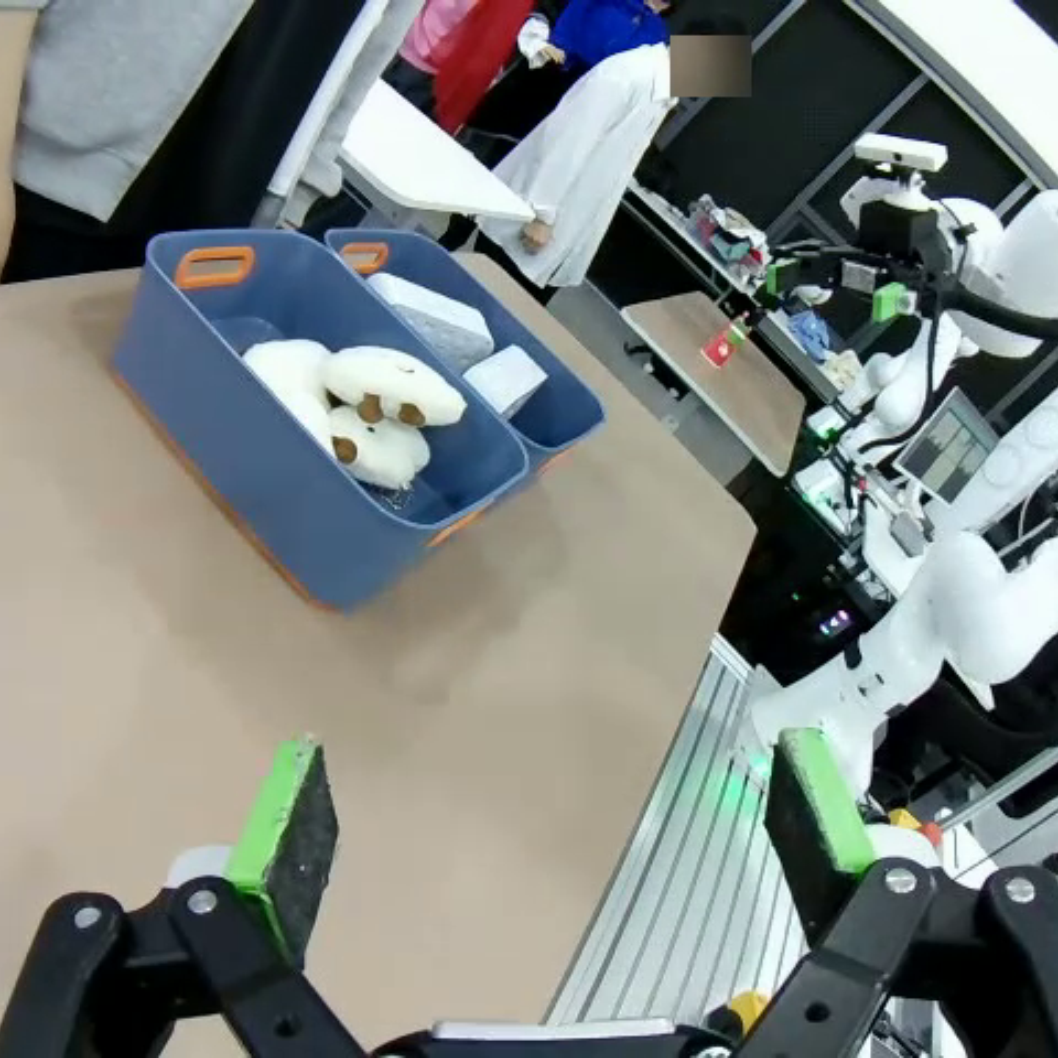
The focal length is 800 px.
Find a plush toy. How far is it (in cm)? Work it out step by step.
Pixel: (386, 384)
Endpoints: (326, 380), (460, 392)
Span in pixels = √((460 - 326)² + (392 - 380)²) = 135 px
True span ≈ 9.7 cm
Depth = focal length · true span / span in pixels = 800 · 9.7 / 135 = 57.5 cm
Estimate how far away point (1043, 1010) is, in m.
0.070
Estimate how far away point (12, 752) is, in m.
0.291
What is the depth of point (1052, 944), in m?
0.079
